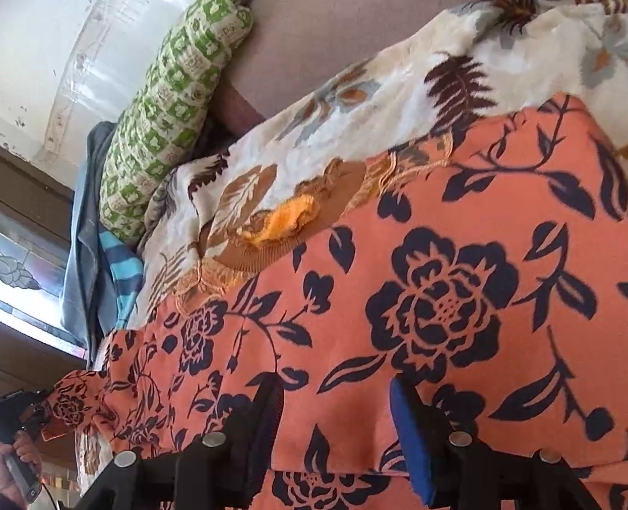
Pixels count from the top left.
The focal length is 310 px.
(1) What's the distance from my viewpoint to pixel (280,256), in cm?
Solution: It's about 23 centimetres away.
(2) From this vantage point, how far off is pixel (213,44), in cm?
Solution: The depth is 36 centimetres.
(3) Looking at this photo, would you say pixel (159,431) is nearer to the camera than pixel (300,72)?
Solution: yes
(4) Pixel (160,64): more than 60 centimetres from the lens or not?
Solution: no
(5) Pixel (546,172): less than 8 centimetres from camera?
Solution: no
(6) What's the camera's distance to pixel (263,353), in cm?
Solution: Close to 19 centimetres.
